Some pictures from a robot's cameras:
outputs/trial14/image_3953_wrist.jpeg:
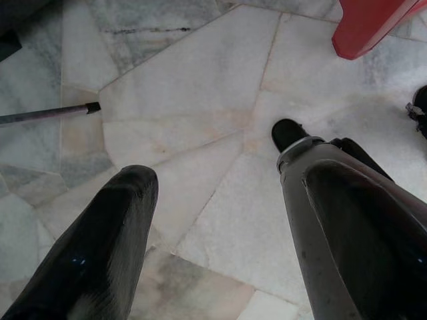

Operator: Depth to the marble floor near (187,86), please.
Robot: Depth: 63 cm.
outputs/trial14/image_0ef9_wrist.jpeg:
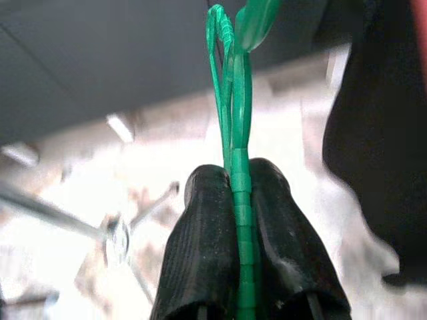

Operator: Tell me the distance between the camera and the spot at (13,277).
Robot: 82 cm.
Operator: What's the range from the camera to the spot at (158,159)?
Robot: I'd estimate 91 cm.
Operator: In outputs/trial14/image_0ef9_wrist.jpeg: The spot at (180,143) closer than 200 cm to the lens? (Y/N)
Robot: Y.
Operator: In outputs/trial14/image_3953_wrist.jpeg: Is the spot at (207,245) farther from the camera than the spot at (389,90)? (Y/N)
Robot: Y.
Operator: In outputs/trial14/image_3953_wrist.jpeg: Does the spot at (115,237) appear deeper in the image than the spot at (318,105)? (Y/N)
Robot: N.
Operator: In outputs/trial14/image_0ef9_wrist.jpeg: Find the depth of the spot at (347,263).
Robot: Depth: 64 cm.
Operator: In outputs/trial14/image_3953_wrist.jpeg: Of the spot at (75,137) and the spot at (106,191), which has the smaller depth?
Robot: Pretty sure it's the spot at (106,191).
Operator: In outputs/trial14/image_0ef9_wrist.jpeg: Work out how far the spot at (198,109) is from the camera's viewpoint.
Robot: Close to 97 cm.
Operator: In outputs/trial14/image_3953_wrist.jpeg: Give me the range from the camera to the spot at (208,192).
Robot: Looks like 65 cm.
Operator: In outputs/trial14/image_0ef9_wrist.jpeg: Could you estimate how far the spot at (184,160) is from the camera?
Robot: Somewhere near 88 cm.
